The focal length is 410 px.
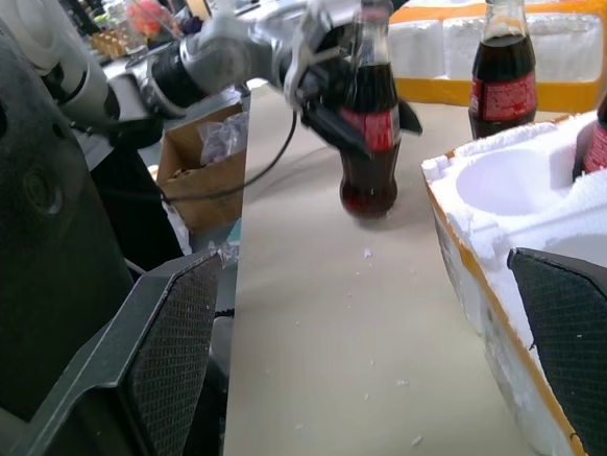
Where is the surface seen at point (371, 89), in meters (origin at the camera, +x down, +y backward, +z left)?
(-0.108, -0.322, -0.053)

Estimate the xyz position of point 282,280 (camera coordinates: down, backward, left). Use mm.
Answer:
(50, -390, 20)

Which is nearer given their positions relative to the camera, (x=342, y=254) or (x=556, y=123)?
(x=556, y=123)

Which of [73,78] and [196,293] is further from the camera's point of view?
[73,78]

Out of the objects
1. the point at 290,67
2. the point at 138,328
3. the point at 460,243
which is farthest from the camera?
the point at 290,67

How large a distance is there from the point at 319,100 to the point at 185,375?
1.025 feet

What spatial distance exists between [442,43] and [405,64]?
0.175ft

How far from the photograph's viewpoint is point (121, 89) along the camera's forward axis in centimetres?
43.0

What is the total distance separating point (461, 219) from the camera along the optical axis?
229 millimetres

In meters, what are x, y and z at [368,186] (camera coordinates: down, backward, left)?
(-0.038, -0.376, -0.059)

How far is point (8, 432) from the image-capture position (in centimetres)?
21.4

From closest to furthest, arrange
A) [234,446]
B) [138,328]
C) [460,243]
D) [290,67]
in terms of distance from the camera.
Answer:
1. [138,328]
2. [460,243]
3. [234,446]
4. [290,67]

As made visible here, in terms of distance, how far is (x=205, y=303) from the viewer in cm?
9.0

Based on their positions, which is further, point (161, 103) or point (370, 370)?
point (161, 103)

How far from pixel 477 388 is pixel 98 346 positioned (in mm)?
260

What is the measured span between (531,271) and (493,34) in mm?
307

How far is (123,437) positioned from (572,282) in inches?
3.29

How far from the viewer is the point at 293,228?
1.448 ft

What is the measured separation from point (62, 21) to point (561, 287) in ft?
1.354

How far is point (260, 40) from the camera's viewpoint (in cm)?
40.1

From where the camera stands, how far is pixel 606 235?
0.687 feet

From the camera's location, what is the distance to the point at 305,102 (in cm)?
36.0

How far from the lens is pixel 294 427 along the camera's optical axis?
0.921ft
